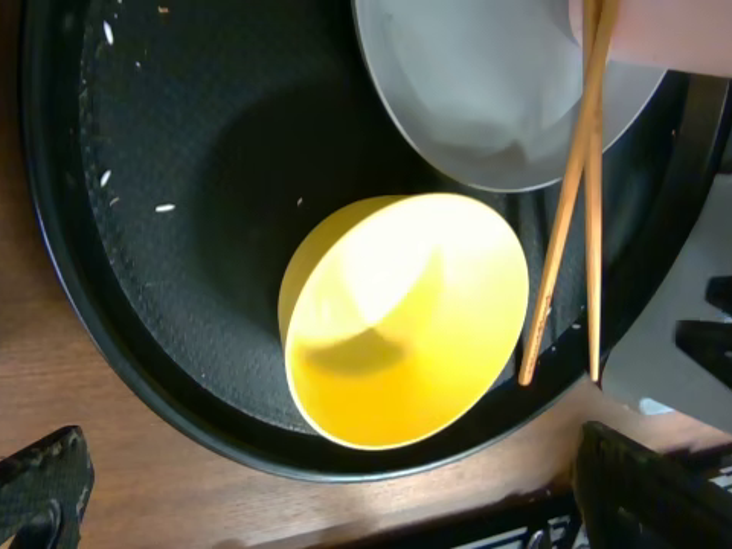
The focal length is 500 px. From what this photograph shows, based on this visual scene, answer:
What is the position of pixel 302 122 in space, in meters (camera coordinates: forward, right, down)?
(0.206, -0.027, -0.063)

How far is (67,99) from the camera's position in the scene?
16.1cm

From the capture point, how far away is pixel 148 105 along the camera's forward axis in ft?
0.580

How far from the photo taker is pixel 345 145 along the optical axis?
21.9 cm

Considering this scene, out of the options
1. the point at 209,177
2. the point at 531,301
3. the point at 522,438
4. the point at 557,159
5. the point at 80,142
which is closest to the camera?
the point at 80,142

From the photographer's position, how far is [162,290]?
0.204 m

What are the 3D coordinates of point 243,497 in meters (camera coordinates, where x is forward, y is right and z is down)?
(0.269, -0.068, 0.124)

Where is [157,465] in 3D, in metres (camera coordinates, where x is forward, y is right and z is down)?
(0.237, -0.103, 0.094)

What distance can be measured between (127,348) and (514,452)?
28.8cm

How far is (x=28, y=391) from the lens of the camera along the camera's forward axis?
195 mm

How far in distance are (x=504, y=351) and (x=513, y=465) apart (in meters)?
0.170

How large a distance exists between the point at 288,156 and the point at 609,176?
0.201 metres

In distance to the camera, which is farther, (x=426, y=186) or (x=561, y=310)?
(x=561, y=310)

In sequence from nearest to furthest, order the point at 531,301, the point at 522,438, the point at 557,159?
the point at 557,159 → the point at 531,301 → the point at 522,438

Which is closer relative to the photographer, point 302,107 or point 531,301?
point 302,107

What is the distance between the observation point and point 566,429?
1.271 ft

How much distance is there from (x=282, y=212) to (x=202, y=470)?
0.463ft

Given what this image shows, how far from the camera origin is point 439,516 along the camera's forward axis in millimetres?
355

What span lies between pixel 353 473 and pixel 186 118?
0.643 feet

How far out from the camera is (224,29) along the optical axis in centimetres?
18.0

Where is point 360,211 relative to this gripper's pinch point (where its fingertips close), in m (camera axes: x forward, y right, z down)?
(0.109, 0.005, -0.060)

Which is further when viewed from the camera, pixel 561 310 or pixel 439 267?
pixel 561 310

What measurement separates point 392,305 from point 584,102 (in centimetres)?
13.0

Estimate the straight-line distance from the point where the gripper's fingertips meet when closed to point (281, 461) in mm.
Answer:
168

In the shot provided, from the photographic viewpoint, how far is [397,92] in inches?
8.44

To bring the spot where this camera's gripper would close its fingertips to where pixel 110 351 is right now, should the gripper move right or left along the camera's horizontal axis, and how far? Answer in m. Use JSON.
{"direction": "left", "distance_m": 0.091}

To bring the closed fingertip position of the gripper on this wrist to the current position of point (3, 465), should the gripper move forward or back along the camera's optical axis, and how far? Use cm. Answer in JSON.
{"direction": "back", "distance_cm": 2.3}
